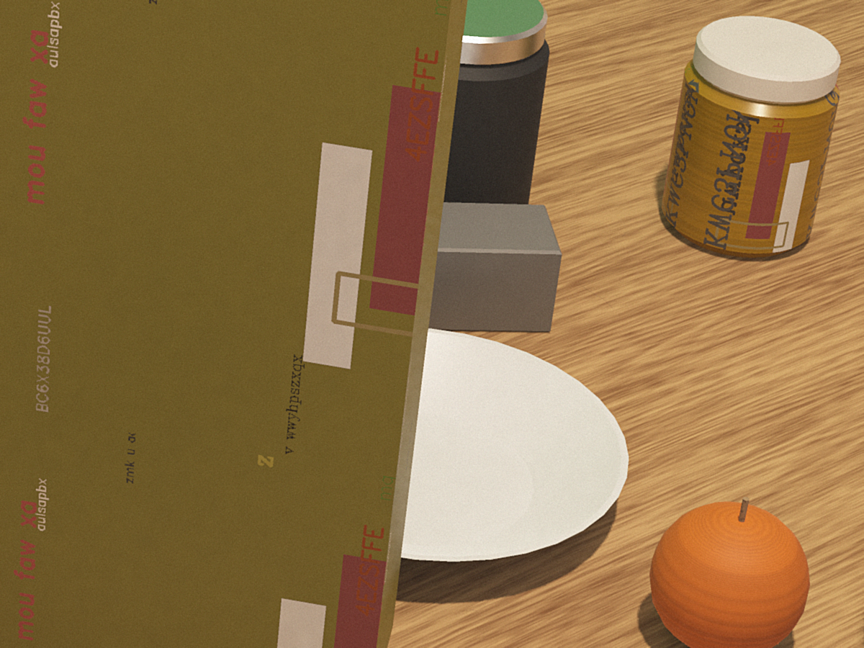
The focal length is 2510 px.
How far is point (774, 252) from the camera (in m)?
1.240
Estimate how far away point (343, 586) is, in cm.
88.6
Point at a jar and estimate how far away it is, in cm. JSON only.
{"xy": [752, 136], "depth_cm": 120.3}
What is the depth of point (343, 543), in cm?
87.7
